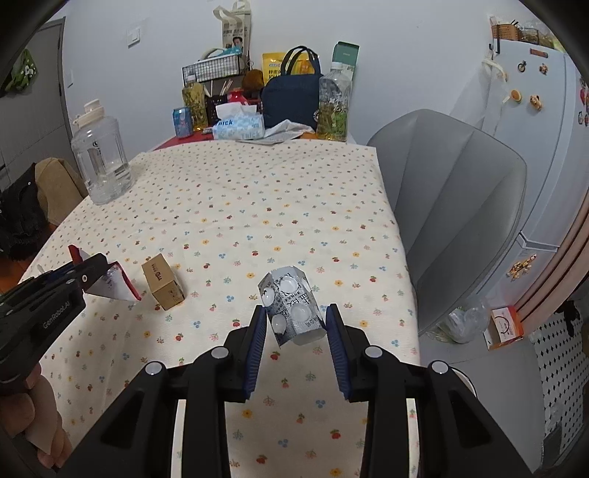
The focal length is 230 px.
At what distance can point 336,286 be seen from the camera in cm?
22.1

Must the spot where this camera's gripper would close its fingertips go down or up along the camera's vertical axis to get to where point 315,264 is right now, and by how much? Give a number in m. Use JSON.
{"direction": "up", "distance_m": 0.023}

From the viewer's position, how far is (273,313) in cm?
11.8

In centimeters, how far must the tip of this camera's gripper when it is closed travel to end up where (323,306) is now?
7.8

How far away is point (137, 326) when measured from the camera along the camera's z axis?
0.177m

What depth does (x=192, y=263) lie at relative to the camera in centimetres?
24.0

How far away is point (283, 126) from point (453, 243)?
0.554 m

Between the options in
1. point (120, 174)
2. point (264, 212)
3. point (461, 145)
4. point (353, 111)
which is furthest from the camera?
point (353, 111)

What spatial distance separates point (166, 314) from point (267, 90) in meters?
0.669

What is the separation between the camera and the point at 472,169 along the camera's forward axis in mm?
386

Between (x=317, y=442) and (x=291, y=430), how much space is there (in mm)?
21

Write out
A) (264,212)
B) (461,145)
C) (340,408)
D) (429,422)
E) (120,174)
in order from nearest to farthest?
(429,422), (340,408), (264,212), (120,174), (461,145)

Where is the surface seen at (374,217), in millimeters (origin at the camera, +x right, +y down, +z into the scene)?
(115, -50, 306)

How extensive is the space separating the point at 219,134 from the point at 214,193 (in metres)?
0.295

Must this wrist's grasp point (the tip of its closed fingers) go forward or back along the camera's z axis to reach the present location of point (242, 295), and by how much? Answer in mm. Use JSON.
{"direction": "forward", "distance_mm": 83}

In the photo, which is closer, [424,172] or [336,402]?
[336,402]

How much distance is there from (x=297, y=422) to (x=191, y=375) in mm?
114

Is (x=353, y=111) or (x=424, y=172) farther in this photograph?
(x=353, y=111)

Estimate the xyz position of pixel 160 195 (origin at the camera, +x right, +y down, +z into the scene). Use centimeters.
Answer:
(-24.6, -10.5, 35.5)

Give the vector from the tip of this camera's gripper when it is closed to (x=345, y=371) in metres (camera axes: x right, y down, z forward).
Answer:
(0.017, 0.007, -0.057)

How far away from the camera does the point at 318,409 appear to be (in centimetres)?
13.8

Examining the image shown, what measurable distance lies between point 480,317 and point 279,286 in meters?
0.994

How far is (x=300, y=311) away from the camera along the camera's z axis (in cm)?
11.6

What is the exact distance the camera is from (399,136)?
524 millimetres

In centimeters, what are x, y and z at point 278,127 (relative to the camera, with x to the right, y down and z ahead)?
(-4.6, -35.8, 57.9)

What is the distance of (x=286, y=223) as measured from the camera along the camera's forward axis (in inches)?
11.50

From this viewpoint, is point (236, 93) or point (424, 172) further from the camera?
point (236, 93)
